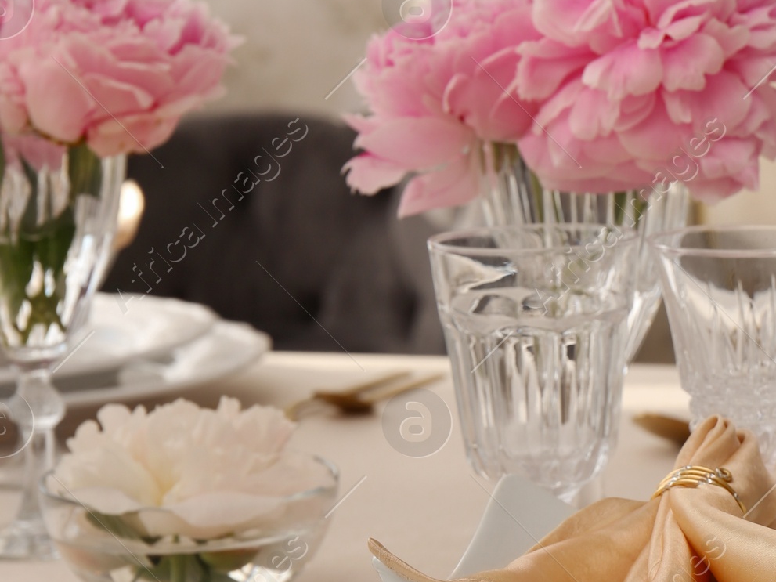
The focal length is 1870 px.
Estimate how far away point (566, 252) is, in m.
0.997
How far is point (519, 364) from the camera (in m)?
0.829
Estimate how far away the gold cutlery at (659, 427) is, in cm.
121.9
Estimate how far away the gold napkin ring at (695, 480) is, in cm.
71.1
